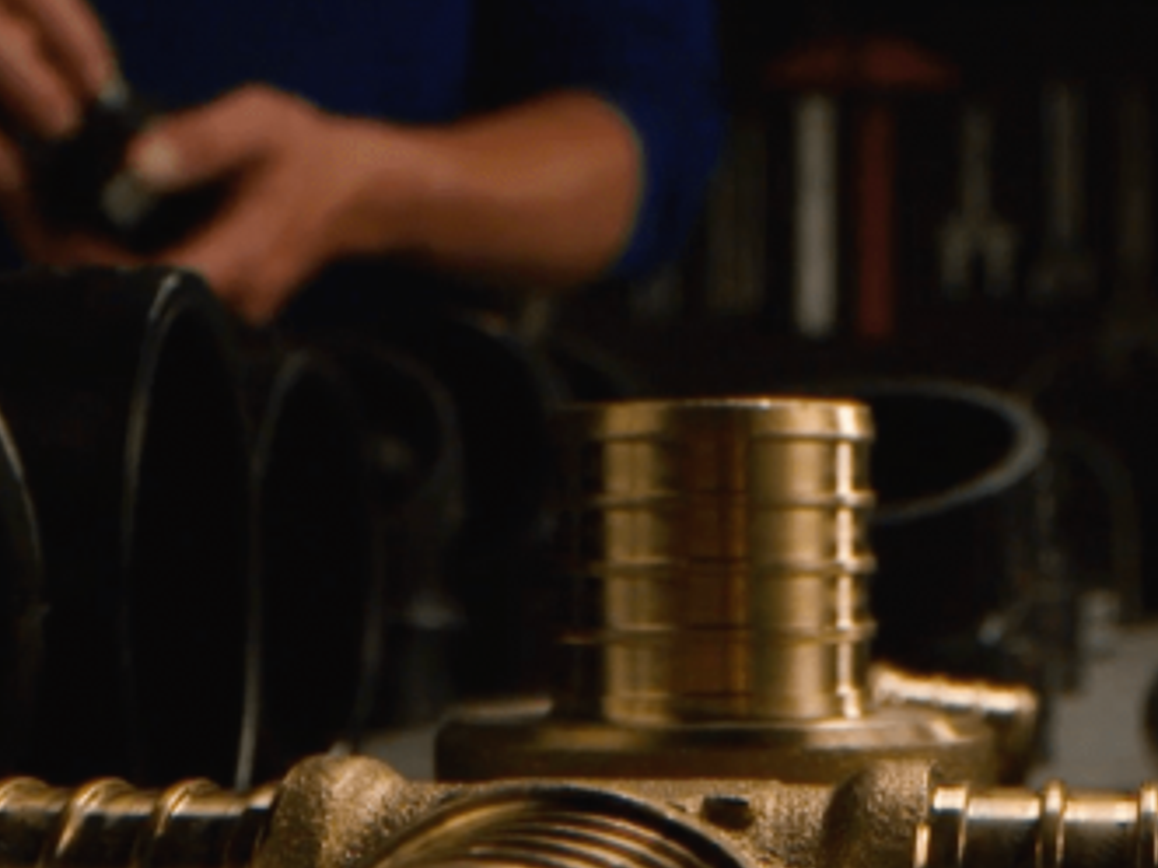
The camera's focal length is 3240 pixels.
the black object in hand at pixel (113, 187) z-depth (millimeters) ... 830
the black object in hand at pixel (113, 187) aperture needed (millimeters) ... 45
